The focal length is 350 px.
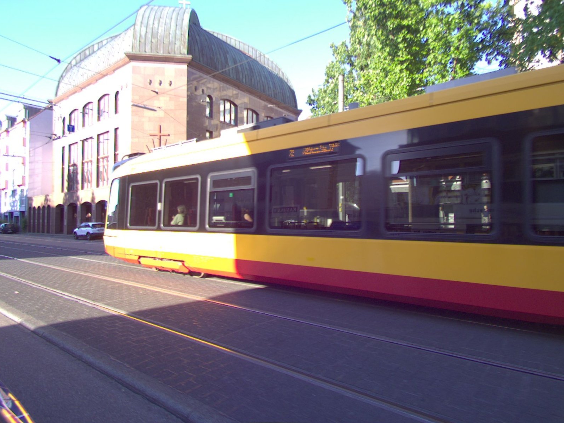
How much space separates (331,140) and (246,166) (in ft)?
6.77

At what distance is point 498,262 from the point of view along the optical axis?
14.6 feet

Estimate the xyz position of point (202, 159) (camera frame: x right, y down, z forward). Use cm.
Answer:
(-185, -116, 809)

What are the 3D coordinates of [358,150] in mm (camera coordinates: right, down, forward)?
(1229, -957, 5697)

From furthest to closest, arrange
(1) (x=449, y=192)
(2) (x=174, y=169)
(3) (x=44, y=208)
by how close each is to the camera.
(3) (x=44, y=208)
(2) (x=174, y=169)
(1) (x=449, y=192)

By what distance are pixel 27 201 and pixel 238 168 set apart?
5446cm

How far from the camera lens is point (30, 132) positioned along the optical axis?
163ft

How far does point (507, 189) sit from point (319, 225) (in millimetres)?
3596

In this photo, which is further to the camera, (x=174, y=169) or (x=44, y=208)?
(x=44, y=208)

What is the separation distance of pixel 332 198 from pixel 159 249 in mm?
4598

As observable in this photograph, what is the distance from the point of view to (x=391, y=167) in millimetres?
7755

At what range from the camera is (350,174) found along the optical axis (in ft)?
27.3

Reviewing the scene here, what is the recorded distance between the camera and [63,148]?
41.8m

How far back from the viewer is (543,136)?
4.24 m

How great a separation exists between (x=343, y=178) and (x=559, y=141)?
454 centimetres

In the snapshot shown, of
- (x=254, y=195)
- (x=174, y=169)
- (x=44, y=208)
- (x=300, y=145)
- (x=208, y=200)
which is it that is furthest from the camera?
(x=44, y=208)

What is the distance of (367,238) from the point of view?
18.0 ft

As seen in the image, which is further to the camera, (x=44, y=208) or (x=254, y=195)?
(x=44, y=208)

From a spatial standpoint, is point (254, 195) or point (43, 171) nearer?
point (254, 195)

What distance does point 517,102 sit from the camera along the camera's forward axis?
14.5ft

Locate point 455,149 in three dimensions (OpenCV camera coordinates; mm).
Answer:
(2353, -814, 4838)

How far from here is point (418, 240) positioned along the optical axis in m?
5.01

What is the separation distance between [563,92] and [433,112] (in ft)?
4.61
